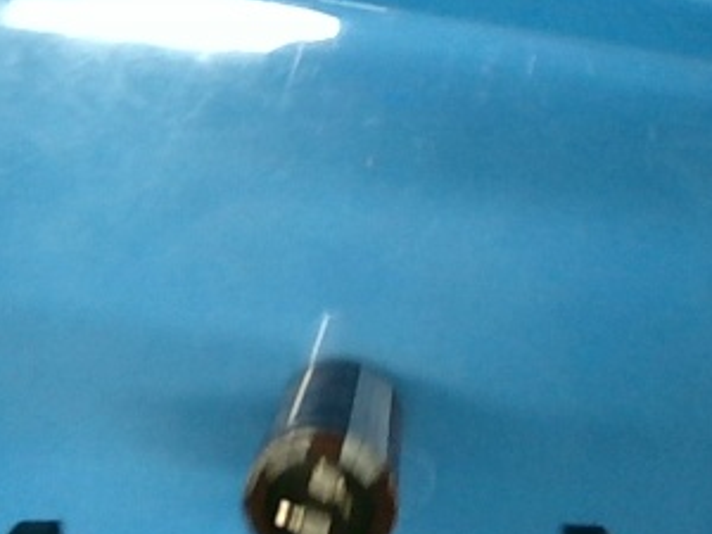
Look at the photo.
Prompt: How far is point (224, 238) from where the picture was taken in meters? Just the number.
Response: 0.215

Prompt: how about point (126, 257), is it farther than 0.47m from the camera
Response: no

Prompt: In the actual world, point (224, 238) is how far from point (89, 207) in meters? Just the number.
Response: 0.032

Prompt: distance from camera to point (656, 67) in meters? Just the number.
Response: 0.199

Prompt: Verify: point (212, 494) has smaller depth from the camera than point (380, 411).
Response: no

